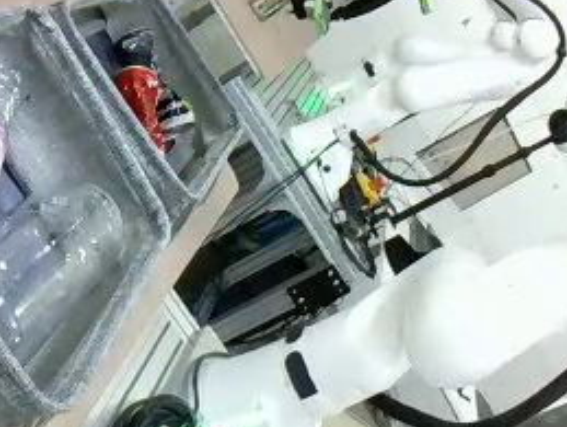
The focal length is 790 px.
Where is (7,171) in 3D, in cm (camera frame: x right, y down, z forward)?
(-21.9, -3.7, 60.9)

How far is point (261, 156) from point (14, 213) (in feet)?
4.620

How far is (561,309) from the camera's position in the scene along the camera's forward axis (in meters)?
0.818

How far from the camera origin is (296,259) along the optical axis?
235.9 centimetres

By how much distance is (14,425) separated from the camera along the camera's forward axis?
1.324 ft

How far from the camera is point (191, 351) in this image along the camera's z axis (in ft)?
3.424

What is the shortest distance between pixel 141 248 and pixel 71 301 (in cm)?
7.2

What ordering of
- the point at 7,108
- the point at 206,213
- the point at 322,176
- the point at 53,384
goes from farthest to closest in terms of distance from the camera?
the point at 322,176
the point at 206,213
the point at 7,108
the point at 53,384

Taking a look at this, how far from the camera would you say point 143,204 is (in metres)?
0.637

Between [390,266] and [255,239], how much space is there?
54.0 cm

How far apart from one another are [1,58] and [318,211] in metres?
1.450

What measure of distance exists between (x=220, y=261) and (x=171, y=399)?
1692mm

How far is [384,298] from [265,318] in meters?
1.286

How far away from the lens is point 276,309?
2167 millimetres

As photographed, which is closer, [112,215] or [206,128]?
[112,215]

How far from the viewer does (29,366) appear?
49.1 cm

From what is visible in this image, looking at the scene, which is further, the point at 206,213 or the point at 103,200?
the point at 206,213

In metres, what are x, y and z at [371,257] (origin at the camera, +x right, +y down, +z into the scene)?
(0.237, 0.114, 2.132)

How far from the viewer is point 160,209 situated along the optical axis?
0.639 m

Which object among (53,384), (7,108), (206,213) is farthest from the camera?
(206,213)

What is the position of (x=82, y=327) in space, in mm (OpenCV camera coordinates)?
(-135, 75, 518)

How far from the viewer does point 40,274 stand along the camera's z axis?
0.578 meters
